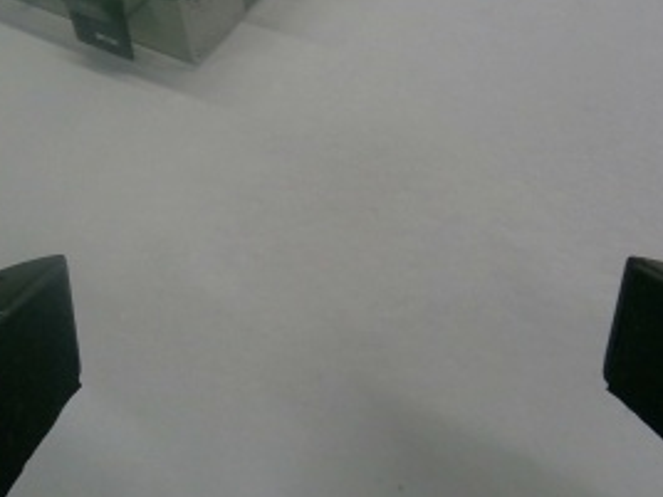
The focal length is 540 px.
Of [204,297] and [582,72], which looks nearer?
[204,297]

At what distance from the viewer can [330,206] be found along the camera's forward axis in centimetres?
17.6

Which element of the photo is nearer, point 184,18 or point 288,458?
point 288,458

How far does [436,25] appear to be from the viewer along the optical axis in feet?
0.721

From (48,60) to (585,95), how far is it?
21.0cm

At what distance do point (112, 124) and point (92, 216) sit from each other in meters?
0.041

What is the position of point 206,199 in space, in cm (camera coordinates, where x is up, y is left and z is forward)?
(1.7, 4.2, 17.7)

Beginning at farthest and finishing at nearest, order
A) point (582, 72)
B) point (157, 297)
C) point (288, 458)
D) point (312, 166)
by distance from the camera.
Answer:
point (582, 72), point (312, 166), point (157, 297), point (288, 458)

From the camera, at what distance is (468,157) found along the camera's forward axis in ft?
0.611

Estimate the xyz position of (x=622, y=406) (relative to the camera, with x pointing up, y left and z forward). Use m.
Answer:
(-0.041, -0.075, 0.145)

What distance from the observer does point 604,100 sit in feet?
0.655

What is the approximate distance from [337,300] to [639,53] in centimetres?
15.4

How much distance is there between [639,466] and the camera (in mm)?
137

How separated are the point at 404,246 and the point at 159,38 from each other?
0.123m

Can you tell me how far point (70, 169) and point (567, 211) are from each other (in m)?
0.168

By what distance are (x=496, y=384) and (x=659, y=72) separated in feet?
0.460

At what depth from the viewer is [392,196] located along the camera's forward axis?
0.178 meters

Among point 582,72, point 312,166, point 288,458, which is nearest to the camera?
point 288,458

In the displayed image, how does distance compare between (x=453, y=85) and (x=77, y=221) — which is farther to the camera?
(x=453, y=85)

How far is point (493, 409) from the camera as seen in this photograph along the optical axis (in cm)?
14.4

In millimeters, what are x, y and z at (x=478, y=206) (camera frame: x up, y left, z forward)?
(13, -47, 176)

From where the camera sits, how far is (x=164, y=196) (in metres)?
0.178

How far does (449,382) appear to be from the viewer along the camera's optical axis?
14.7 centimetres
